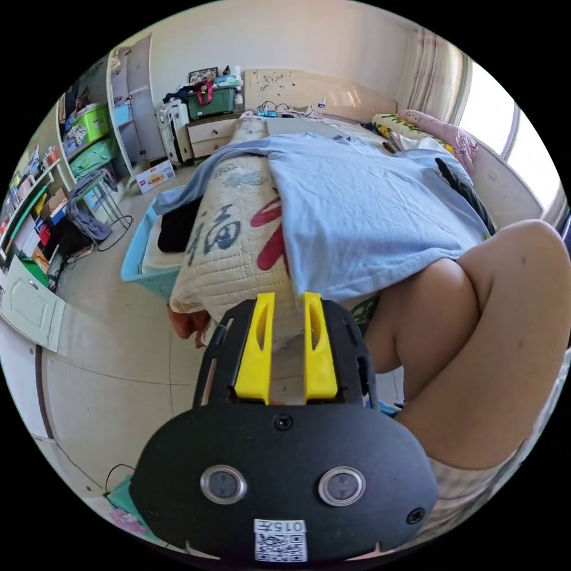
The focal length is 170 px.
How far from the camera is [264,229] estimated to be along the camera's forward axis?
203mm

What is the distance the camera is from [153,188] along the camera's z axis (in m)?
1.21

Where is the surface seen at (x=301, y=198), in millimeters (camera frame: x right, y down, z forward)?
(17, -131, 213)

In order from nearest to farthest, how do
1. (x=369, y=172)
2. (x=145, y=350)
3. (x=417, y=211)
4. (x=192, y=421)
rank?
(x=192, y=421) → (x=417, y=211) → (x=369, y=172) → (x=145, y=350)

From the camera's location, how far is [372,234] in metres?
0.20

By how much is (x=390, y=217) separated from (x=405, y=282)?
0.11 metres

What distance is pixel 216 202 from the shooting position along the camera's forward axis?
0.813 ft

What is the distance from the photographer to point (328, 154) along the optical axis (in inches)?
14.20

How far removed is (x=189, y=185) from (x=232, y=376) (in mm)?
684

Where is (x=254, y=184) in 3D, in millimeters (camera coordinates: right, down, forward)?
(-63, -195, 265)

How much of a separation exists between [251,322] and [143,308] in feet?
2.91

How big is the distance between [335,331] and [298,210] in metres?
0.17

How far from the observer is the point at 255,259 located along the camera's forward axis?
19.3cm

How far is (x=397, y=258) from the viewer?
20.0cm

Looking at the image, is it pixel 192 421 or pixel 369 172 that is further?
pixel 369 172

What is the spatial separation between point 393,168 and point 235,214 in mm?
511

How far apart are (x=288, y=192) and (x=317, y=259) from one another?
112mm

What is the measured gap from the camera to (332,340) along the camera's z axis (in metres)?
0.08

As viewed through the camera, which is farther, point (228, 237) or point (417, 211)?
point (417, 211)

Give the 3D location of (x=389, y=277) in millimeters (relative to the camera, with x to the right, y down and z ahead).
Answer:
(131, -18, 193)

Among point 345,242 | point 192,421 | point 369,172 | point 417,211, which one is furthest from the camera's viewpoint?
point 369,172

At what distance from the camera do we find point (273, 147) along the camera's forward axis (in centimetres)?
36.9

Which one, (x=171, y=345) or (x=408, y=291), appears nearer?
(x=408, y=291)
